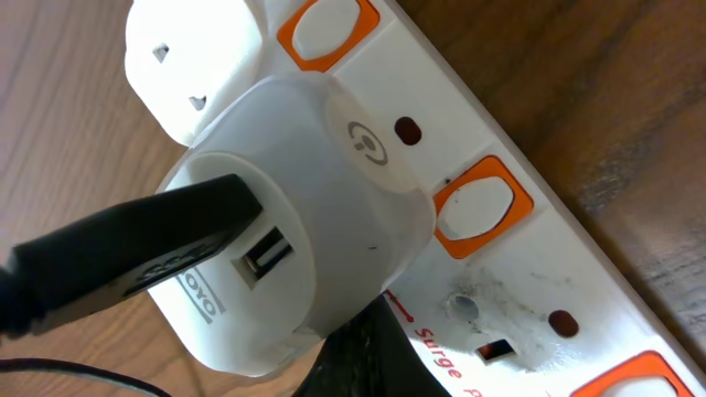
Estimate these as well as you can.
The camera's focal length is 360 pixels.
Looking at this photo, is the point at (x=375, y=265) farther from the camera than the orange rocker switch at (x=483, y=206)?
no
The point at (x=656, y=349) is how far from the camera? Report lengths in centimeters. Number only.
7.6
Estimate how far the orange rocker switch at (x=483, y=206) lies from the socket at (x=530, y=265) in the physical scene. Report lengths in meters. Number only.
0.016
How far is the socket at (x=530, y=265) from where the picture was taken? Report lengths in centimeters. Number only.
7.9
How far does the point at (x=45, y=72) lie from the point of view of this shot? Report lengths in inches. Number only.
7.0
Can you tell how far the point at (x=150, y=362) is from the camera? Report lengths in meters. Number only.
0.214
